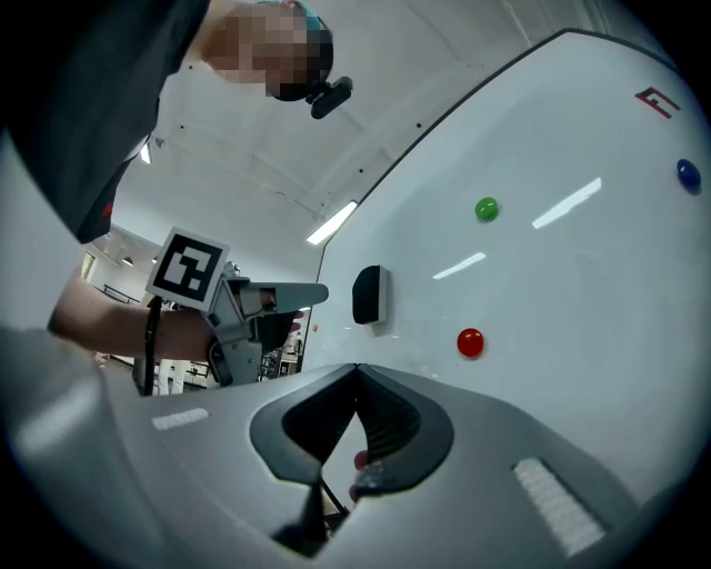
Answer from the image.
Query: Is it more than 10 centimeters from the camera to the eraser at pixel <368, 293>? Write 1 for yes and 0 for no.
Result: 1
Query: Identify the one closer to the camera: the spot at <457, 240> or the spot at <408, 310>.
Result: the spot at <457, 240>
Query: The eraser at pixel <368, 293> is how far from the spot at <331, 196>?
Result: around 303.8 centimeters
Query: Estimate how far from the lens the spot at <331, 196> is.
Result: around 285.0 centimeters
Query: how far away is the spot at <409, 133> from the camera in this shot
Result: around 169.3 centimeters
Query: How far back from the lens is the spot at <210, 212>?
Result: around 296.5 centimeters
